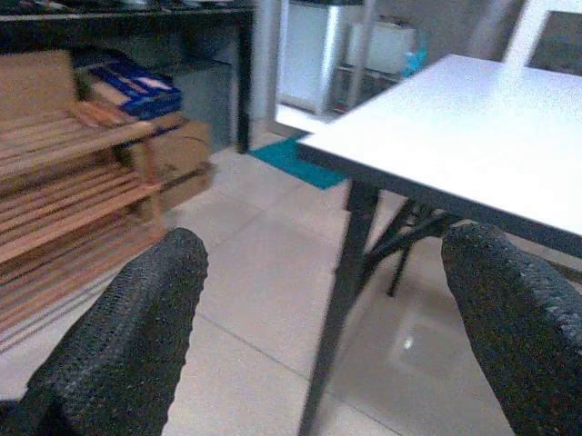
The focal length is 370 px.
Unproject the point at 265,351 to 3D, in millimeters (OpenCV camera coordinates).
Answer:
(-75, 349, 990)

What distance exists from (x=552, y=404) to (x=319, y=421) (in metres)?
0.905

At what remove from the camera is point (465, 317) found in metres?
0.092

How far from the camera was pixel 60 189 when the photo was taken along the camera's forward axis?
3.315 feet

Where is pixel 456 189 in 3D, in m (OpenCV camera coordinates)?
(0.154, -0.030, 0.345)

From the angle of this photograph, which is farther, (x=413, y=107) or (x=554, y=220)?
(x=413, y=107)

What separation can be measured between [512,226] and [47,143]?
941mm

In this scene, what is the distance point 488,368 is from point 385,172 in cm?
29.7

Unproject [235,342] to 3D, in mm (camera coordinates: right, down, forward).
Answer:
(-157, 329, 1001)

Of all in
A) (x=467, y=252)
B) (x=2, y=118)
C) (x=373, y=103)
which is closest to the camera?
(x=467, y=252)

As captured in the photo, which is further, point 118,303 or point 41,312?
point 41,312

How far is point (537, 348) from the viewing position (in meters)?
0.065

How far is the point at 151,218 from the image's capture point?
126.7cm

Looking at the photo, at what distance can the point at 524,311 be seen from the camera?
69 millimetres

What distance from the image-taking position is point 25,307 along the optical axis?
92.5cm

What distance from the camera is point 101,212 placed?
93.9 cm

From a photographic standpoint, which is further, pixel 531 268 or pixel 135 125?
pixel 135 125

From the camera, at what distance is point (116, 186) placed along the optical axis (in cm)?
109.4

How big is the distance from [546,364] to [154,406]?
71 mm

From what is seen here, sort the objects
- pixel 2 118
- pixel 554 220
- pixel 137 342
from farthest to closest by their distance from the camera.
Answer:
pixel 2 118, pixel 554 220, pixel 137 342

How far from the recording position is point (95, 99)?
1145mm

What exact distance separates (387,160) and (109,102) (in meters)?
1.024
